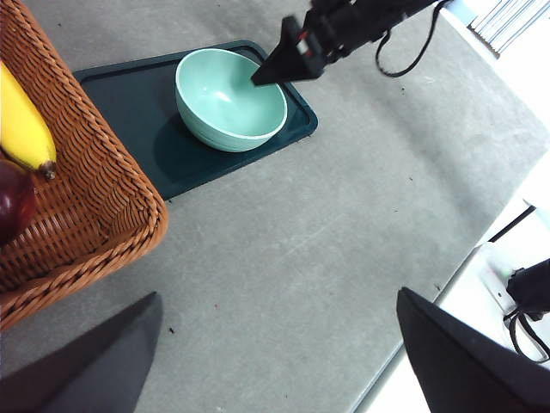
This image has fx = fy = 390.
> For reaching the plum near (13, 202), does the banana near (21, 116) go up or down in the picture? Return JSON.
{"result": "down"}
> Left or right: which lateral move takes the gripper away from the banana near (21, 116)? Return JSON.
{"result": "right"}
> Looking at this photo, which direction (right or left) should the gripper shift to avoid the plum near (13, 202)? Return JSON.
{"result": "right"}
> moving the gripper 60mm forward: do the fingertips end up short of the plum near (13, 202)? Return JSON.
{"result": true}
